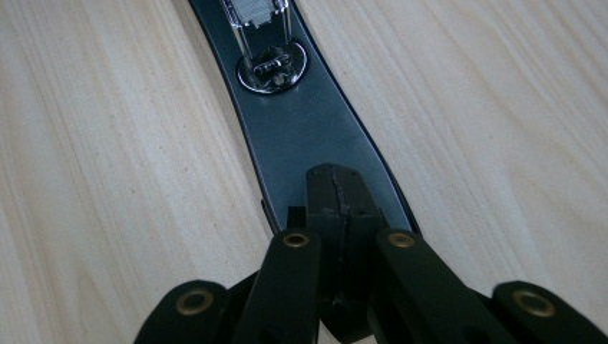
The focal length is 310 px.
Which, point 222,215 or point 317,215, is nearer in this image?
point 317,215

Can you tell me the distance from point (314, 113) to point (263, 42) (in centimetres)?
3.1

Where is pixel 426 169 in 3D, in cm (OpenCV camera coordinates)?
(5.1, -0.1, 12.9)

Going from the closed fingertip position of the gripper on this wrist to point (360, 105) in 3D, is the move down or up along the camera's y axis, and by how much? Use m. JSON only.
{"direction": "up", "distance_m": 0.035}

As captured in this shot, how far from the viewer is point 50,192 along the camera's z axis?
133 mm

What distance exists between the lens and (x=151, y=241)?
12.8 centimetres

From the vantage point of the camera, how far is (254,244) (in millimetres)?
126

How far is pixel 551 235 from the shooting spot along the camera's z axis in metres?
0.123

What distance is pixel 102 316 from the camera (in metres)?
0.124

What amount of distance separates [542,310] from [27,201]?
0.177 metres

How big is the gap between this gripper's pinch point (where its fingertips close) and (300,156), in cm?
1.6

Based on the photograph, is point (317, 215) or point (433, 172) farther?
point (433, 172)

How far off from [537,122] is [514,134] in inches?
0.45

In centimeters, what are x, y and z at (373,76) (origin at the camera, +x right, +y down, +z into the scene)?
(3.1, -4.2, 13.6)

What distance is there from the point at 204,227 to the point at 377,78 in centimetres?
9.7

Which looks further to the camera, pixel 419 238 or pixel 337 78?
pixel 337 78

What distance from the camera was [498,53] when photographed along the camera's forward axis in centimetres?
13.7

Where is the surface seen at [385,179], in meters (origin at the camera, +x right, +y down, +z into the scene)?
(0.027, 0.003, 0.102)

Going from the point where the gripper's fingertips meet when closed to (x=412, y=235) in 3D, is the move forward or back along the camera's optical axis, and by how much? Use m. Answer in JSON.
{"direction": "back", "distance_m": 0.040}

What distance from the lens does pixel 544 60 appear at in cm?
13.5

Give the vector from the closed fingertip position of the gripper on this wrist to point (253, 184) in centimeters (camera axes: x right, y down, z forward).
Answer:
(-3.0, -0.1, 1.8)

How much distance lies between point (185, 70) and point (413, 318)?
13.3 centimetres

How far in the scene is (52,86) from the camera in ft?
0.462

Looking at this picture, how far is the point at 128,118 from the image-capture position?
0.449 feet

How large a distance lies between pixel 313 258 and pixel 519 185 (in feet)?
0.354
